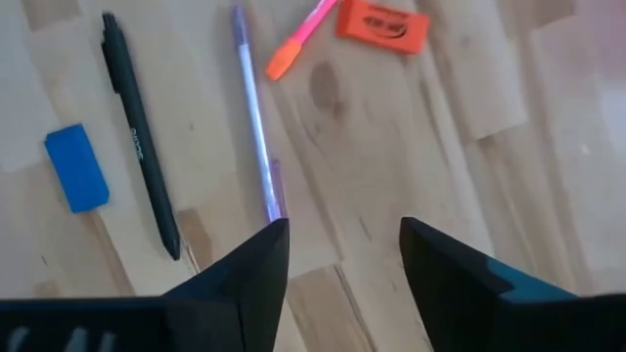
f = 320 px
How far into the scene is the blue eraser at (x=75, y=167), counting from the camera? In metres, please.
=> 0.19 m
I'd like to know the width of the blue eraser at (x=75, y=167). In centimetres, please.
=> 2 cm
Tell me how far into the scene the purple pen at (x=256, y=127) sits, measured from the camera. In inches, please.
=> 7 in
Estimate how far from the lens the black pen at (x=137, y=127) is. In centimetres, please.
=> 18 cm
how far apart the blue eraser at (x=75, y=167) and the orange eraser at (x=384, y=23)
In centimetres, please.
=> 20 cm
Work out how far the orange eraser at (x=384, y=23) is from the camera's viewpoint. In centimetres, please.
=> 18 cm
